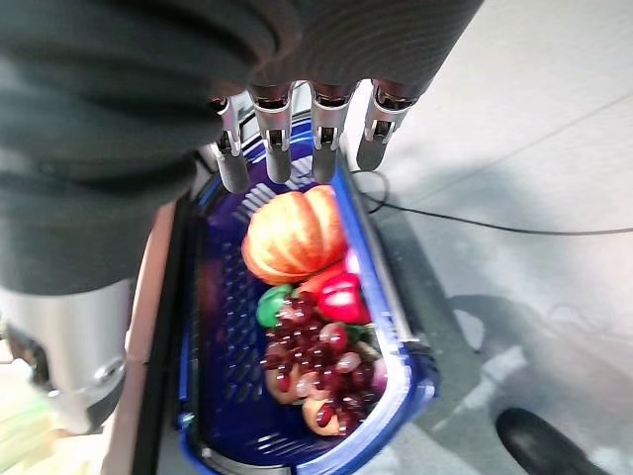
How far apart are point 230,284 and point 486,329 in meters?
0.458

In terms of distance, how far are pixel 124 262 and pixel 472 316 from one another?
62.9 cm

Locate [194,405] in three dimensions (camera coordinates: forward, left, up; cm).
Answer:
(39.2, 13.4, -18.8)

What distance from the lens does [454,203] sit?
672mm

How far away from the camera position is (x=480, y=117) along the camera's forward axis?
71.1 cm

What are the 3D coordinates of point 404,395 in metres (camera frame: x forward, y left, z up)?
(0.256, -0.083, -0.115)

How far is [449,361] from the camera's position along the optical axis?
0.569m

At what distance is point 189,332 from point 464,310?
48.3cm

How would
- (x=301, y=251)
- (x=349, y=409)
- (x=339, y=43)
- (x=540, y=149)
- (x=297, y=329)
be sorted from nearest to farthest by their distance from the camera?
1. (x=339, y=43)
2. (x=349, y=409)
3. (x=297, y=329)
4. (x=301, y=251)
5. (x=540, y=149)

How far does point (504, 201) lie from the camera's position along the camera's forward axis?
614 mm

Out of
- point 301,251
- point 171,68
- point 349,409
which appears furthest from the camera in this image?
point 301,251

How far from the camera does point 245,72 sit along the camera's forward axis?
0.061m

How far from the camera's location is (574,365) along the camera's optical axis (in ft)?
1.564

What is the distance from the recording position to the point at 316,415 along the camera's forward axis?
39.7cm

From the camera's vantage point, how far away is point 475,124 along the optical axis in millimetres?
712

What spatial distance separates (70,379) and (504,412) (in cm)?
59.5

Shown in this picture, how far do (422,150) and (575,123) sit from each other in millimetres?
284

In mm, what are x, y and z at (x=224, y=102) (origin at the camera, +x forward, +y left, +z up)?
(83, 21, 40)

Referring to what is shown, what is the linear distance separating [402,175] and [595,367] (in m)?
0.515

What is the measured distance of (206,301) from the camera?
0.489 metres

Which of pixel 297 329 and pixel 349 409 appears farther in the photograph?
pixel 297 329

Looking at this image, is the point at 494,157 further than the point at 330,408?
Yes

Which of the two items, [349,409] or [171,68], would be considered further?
[349,409]
